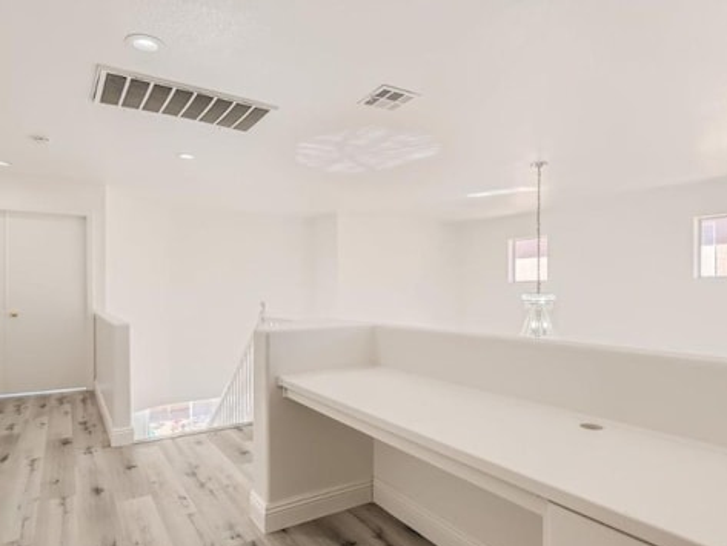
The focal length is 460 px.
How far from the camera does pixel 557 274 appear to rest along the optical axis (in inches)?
276

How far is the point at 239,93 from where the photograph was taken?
282 cm

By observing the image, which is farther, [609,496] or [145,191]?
[145,191]

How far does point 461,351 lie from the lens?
2.19 m

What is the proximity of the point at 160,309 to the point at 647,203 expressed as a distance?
6482 mm

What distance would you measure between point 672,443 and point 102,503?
9.28ft

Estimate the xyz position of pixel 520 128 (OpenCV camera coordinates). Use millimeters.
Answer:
(1199, -1108, 3604)

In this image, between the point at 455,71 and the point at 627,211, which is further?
the point at 627,211

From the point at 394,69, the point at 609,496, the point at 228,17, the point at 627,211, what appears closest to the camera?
the point at 609,496

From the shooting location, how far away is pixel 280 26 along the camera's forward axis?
83.8 inches

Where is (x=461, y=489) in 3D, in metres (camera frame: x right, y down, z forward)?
(0.45, 1.00, 2.08)

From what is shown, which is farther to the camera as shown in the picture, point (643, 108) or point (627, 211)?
point (627, 211)

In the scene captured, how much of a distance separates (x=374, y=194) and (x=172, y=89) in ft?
11.4

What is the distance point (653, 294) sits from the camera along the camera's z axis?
19.2ft

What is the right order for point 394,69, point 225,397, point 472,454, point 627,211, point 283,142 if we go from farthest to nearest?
point 627,211 → point 225,397 → point 283,142 → point 394,69 → point 472,454

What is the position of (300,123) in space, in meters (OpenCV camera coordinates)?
(-0.47, -1.09, 3.37)

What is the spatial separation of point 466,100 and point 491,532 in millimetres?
2486

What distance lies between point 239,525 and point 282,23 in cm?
250

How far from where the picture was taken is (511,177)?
17.0ft

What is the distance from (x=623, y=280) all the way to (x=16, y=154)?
23.0 feet

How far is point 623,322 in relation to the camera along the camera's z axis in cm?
617

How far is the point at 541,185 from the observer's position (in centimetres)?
556

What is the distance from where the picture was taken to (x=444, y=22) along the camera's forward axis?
2.13 m
